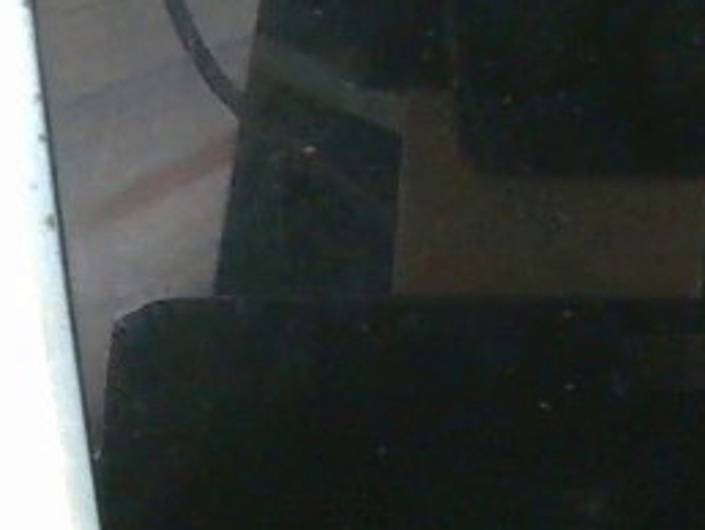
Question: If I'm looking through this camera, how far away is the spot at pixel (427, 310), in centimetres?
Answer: roughly 7.9 centimetres

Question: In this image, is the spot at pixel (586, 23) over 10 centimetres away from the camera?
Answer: no

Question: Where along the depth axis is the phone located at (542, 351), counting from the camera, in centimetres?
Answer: roughly 7.8 centimetres

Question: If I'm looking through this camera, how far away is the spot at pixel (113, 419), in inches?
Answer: roughly 3.3 inches

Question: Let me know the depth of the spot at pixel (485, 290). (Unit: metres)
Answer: roughly 0.078 metres

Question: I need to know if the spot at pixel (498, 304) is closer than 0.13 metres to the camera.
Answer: yes

